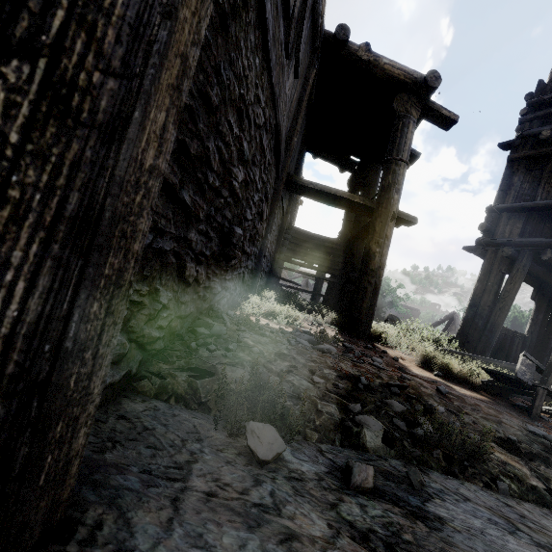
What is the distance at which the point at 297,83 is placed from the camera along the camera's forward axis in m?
5.03

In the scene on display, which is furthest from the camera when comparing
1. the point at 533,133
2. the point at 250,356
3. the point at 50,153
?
the point at 533,133

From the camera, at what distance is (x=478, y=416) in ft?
8.04

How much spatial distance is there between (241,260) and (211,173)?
6.34 ft

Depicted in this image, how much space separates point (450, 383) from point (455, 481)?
1.94 m

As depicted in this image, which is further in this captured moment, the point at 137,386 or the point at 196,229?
the point at 196,229

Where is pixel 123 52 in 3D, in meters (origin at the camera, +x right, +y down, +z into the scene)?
(-0.25, -0.37, 0.52)

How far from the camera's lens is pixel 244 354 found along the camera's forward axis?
7.47 ft

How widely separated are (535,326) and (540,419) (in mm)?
7774

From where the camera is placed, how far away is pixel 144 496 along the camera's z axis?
87 cm

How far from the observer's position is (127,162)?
1.88ft

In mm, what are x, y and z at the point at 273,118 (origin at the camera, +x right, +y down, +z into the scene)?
(-31, -1682, 3284)

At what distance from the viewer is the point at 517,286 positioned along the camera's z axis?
6.79 m

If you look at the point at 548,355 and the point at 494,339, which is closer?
the point at 494,339

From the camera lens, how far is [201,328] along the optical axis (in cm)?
240

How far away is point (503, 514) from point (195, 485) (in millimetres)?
1417

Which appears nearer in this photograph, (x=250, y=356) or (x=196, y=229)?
(x=196, y=229)

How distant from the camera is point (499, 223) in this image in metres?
7.46

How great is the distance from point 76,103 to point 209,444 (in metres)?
1.29

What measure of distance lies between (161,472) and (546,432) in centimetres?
300

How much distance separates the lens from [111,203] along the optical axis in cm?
55

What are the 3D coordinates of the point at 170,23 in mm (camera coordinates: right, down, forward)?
(-206, -491, 602)

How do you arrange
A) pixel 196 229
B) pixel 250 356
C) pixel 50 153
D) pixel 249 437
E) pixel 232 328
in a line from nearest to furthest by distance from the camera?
pixel 50 153
pixel 249 437
pixel 196 229
pixel 250 356
pixel 232 328
